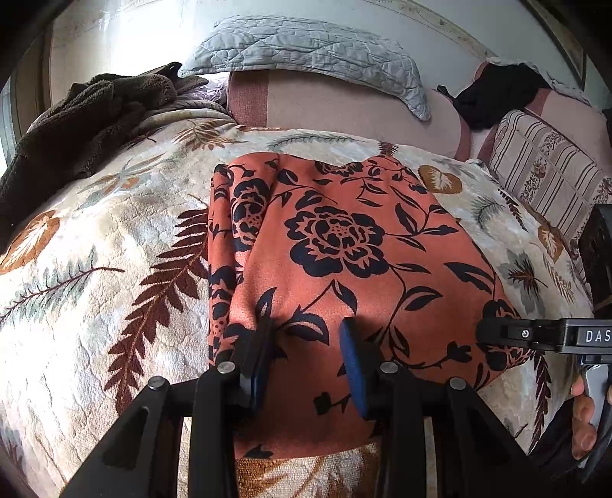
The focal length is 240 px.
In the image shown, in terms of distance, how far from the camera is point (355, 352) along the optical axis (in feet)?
0.292

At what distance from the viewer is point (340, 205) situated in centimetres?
18.6

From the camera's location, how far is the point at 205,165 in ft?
0.969

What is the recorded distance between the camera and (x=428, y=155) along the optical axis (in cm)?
52.4

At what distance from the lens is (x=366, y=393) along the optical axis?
6.9 cm

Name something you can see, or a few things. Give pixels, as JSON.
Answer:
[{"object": "dark brown fleece", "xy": [77, 126]}, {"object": "grey quilted pillow", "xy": [306, 54]}, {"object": "striped cushion", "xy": [547, 172]}, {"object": "black garment", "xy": [497, 92]}]

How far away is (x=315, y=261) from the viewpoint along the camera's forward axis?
0.464ft

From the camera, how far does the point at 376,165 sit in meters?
0.249

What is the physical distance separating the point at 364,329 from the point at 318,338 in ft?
0.085

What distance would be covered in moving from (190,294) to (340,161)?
32.1cm

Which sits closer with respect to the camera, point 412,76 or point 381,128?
point 412,76

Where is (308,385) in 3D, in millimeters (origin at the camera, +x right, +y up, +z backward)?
(1, -57, -100)

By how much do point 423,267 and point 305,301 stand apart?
89mm

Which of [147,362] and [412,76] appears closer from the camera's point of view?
[147,362]

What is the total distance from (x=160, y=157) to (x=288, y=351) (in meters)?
0.347

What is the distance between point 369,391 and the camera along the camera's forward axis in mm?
70

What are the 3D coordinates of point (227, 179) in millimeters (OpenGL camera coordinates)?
(-69, 74, -191)

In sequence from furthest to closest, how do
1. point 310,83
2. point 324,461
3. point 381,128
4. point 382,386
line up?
point 381,128 > point 310,83 > point 324,461 > point 382,386
